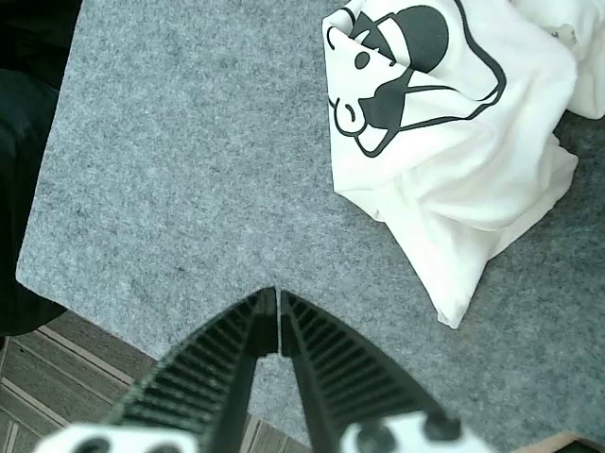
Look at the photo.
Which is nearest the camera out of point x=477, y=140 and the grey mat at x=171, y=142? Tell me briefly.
Pretty sure it's point x=477, y=140.
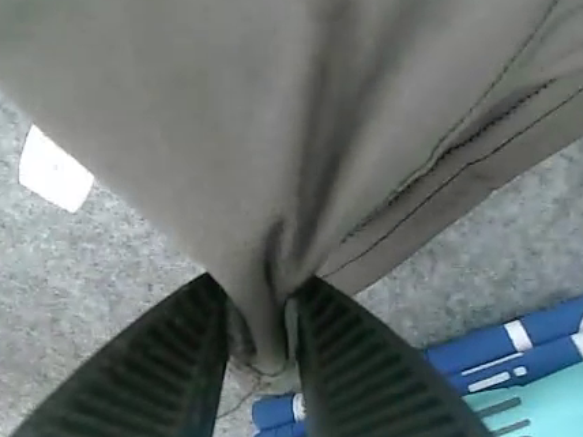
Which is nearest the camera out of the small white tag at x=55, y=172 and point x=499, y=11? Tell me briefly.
Pretty sure it's point x=499, y=11.
